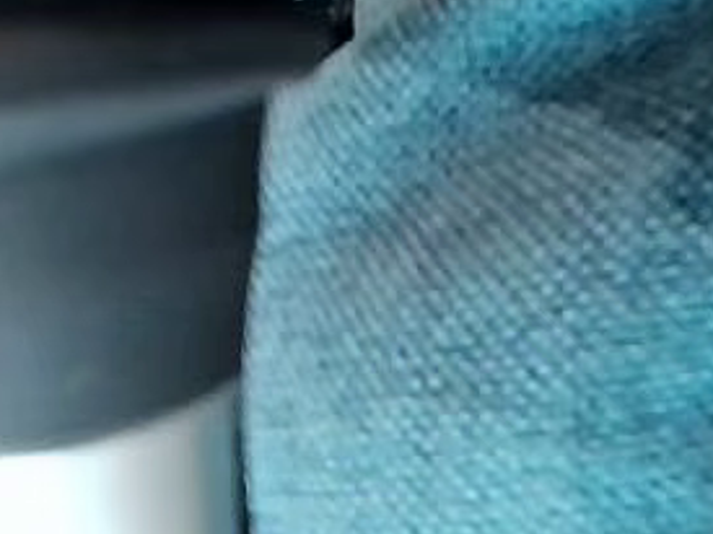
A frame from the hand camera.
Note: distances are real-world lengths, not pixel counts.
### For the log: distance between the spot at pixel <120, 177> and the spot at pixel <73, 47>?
0.7 in

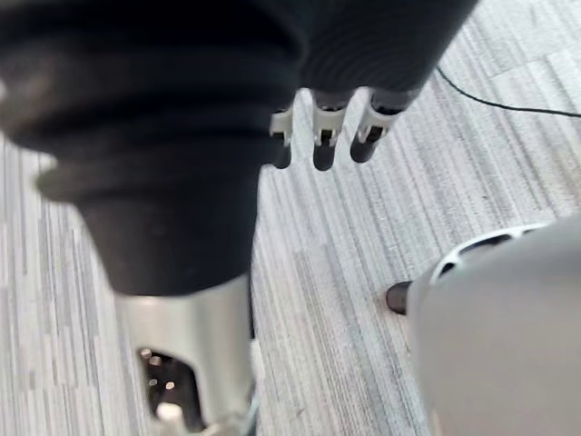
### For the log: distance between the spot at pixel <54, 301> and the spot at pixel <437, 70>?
51.0 in

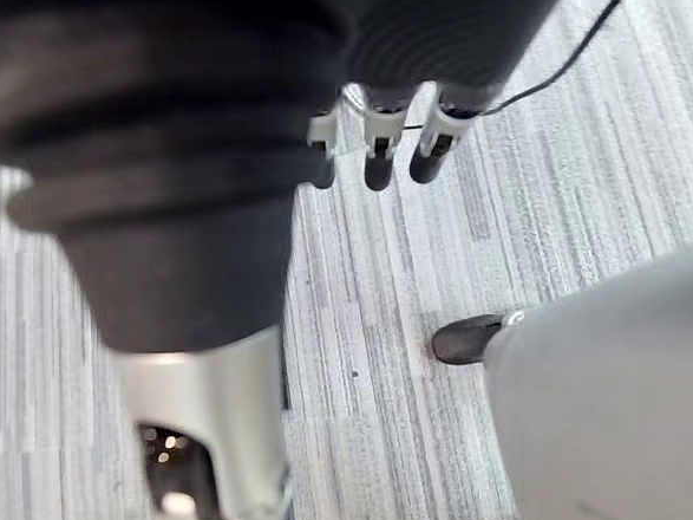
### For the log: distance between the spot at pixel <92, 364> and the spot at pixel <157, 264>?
36.3 in

